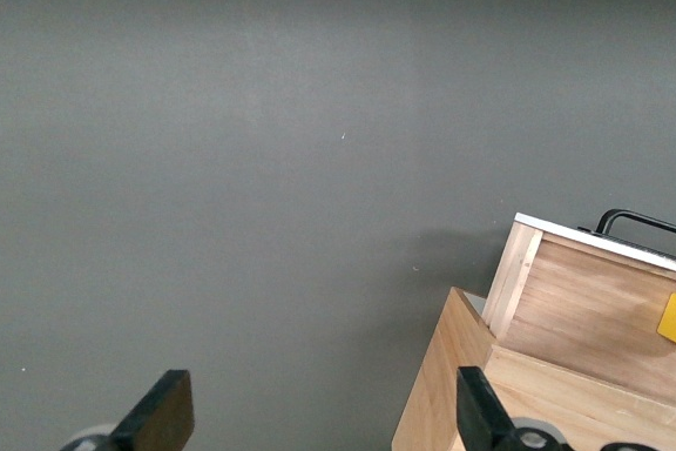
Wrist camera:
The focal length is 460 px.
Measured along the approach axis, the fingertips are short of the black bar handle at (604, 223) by 0.299 meters.
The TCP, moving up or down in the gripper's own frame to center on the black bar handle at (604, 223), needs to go 0.038 meters up.
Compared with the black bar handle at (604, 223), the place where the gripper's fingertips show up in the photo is lower.
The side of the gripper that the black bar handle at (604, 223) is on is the right.
